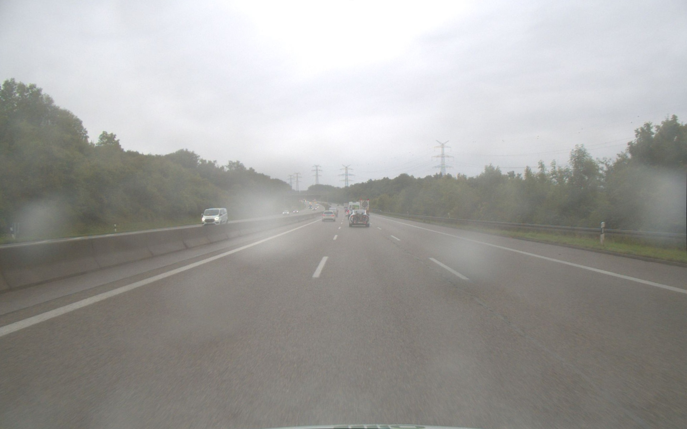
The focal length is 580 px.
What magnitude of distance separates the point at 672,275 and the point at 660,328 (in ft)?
23.0

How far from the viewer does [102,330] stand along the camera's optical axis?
734 cm

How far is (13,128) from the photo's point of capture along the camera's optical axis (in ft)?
231

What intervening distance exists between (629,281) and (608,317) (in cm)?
482

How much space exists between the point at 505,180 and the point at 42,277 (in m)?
52.2

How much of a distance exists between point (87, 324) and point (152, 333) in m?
1.18

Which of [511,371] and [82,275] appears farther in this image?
[82,275]

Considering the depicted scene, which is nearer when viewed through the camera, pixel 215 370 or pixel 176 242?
pixel 215 370

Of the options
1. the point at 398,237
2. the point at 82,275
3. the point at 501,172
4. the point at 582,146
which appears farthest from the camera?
the point at 501,172

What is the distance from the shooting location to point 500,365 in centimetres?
580

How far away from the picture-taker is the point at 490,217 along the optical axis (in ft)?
189

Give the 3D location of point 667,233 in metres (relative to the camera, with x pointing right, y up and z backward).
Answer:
(12.42, -0.84, -22.54)

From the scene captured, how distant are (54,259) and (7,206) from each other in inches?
1917

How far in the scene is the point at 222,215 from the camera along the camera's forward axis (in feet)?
207

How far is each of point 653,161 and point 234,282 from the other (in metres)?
23.7

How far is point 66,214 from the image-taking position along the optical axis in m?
63.0

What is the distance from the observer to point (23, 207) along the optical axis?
59300 mm

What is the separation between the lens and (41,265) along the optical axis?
1238 centimetres

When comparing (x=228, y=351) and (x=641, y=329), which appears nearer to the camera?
(x=228, y=351)

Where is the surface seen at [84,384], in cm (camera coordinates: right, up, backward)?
(-234, -147, -511)

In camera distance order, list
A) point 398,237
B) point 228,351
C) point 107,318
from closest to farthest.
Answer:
point 228,351, point 107,318, point 398,237

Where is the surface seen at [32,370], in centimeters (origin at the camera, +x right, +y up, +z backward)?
(-303, -146, -553)

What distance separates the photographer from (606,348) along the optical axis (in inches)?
259
